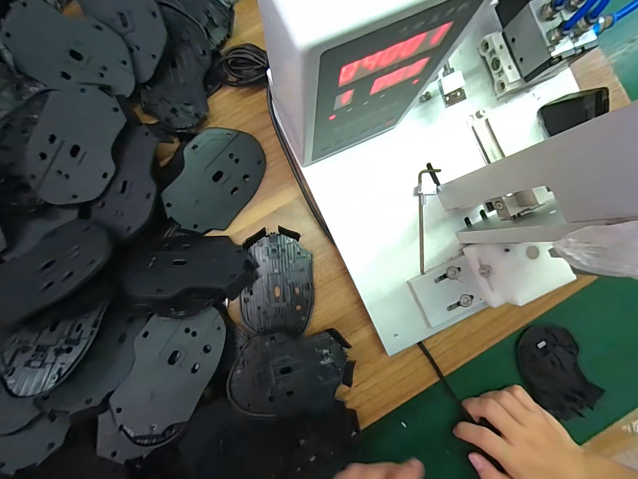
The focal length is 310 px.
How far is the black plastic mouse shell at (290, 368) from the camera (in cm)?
30.5
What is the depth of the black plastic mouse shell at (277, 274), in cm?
31.8
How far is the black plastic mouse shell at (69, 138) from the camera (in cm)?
28.3
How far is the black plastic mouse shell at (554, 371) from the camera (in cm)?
35.7
